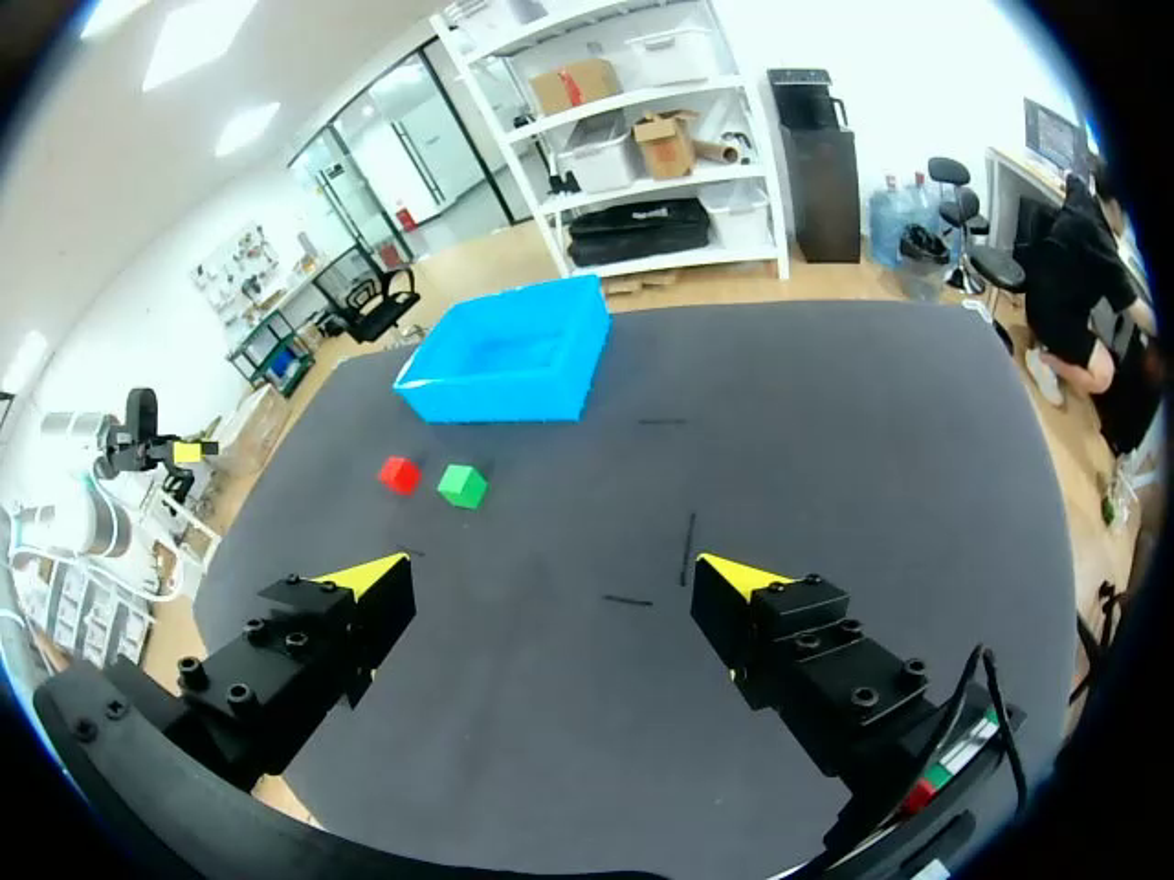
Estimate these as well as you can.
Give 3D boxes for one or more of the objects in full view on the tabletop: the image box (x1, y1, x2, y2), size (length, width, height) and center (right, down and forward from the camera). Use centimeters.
green cube: [437, 464, 488, 510]; [3.3, 3.3, 2.8]; [-11.7, 4.9, 35.7] cm

